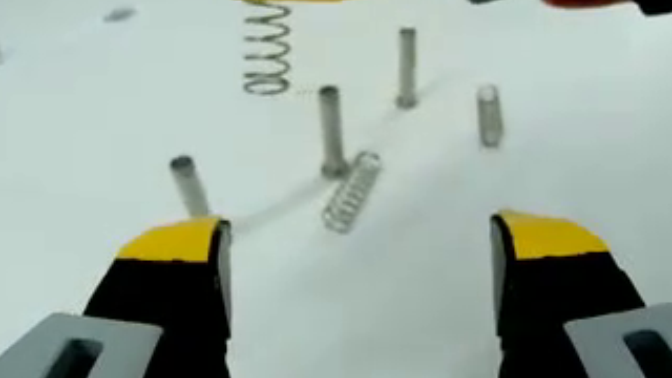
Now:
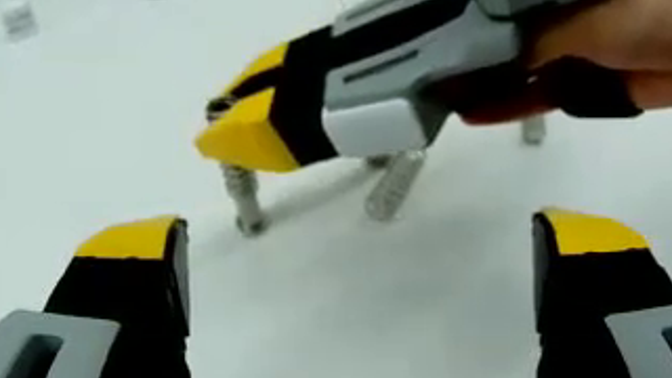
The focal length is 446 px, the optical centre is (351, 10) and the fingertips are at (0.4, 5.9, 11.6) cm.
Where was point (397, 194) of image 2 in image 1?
[353, 204]
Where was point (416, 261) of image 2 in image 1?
[378, 267]
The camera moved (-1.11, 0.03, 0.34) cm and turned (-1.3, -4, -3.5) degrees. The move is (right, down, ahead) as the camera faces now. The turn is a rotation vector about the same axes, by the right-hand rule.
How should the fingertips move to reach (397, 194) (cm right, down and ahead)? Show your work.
In image 1: (353, 204)
Lens distortion: too large to triangulate
Depth by eye ≈ 21.9 cm
Right of the camera ≈ 2.4 cm
Down from the camera ≈ 9.7 cm
Offset = (right, down, depth) - fingertips = (2.4, 9.7, 21.9) - (0.4, 5.9, 11.6) = (2.0, 3.8, 10.3) cm
Would closing now pinch that exact spot? no
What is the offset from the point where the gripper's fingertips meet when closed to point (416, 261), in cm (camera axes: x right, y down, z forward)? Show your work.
In image 1: (378, 267)
Lens distortion: too large to triangulate
Depth by eye ≈ 18.7 cm
Right of the camera ≈ 3.1 cm
Down from the camera ≈ 11.9 cm
Offset = (right, down, depth) - fingertips = (3.1, 11.9, 18.7) - (0.4, 5.9, 11.6) = (2.7, 6.0, 7.1) cm
Would closing now pinch that exact spot? no
